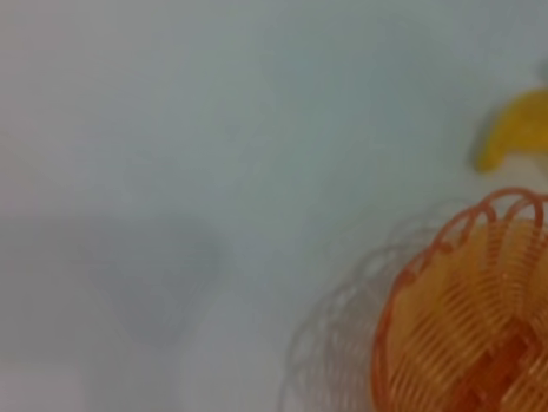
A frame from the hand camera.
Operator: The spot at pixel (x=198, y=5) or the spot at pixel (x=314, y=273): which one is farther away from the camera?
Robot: the spot at pixel (x=198, y=5)
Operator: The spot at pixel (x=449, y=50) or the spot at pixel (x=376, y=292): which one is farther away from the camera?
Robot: the spot at pixel (x=449, y=50)
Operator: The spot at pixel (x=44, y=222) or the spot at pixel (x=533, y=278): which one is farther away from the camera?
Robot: the spot at pixel (x=533, y=278)
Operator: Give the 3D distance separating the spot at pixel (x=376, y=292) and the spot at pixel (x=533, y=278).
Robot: 8.0 centimeters
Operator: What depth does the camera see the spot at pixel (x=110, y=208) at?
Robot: 30.7 centimeters
